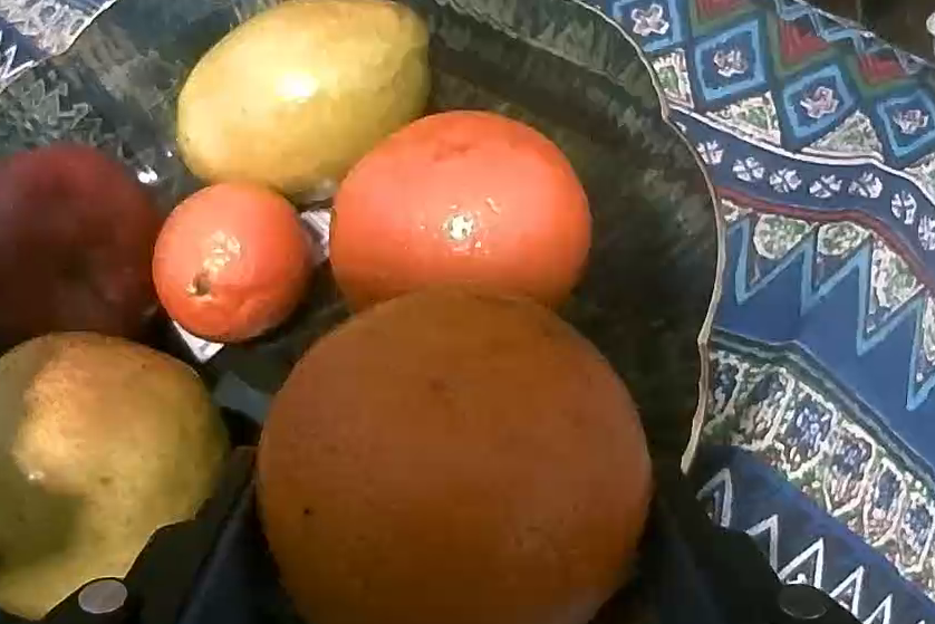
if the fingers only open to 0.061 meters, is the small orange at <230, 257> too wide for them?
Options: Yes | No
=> No
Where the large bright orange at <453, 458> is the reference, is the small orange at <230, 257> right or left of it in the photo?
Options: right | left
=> left
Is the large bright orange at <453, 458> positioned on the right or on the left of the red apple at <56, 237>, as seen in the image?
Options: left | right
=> right
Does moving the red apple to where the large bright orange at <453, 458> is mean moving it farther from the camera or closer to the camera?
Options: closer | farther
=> closer
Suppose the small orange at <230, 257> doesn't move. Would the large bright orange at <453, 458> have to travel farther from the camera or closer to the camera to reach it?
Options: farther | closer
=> farther
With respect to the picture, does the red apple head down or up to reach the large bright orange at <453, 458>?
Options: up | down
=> down
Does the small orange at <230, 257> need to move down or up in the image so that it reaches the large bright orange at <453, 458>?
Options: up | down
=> down
